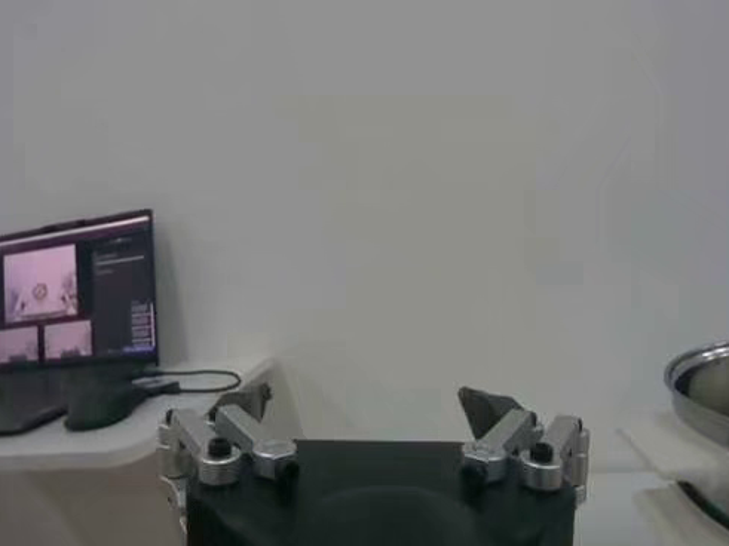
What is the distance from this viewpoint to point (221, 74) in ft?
2.621

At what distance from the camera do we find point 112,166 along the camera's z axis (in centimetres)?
85.3

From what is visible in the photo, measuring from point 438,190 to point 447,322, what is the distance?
0.637 ft

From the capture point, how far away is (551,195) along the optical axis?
2.256ft

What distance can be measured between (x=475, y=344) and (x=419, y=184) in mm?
249

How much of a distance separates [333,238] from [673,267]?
1.546ft

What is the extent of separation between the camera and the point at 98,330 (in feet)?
2.678

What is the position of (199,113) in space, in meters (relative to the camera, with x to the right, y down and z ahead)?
(-0.278, -0.268, 0.810)

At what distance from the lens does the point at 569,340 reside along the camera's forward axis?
0.685 m

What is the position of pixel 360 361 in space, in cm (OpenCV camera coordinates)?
(-0.8, 13.6, 75.2)

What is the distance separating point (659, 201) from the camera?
2.154 ft

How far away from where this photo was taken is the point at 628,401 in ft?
2.194

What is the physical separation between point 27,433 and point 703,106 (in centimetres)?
91.4

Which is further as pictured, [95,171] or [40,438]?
[95,171]

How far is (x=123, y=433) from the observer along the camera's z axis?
49.6 cm

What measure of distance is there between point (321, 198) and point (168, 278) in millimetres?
304

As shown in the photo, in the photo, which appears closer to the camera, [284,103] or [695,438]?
[695,438]

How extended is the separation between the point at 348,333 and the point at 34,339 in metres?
0.572

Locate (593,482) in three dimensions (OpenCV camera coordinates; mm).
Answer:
(304, 279, 654)

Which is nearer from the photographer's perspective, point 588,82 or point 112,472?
point 588,82

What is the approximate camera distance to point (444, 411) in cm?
72.4

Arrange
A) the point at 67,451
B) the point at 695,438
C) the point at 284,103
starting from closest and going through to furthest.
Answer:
the point at 695,438
the point at 67,451
the point at 284,103

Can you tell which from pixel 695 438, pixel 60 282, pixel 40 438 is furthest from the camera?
pixel 60 282
